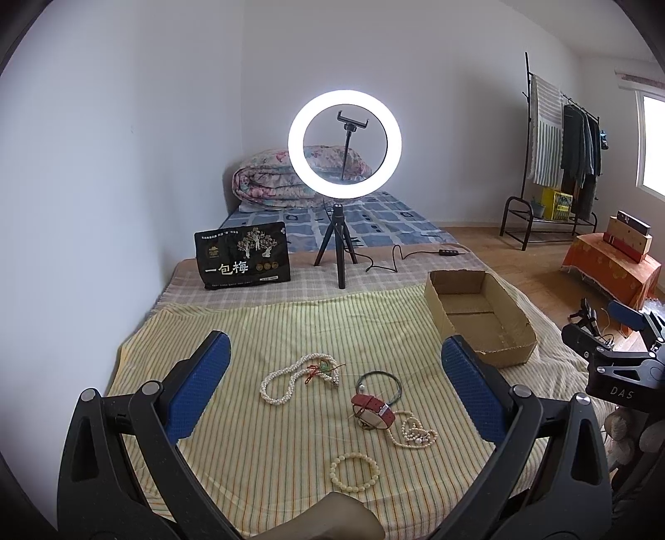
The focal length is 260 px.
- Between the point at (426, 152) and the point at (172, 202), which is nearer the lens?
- The point at (172, 202).
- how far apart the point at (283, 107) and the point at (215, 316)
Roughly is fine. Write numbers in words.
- One thousand five hundred seventy millimetres.
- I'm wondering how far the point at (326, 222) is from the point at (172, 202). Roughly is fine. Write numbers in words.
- Six hundred sixty-three millimetres.
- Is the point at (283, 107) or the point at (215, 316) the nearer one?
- The point at (215, 316).
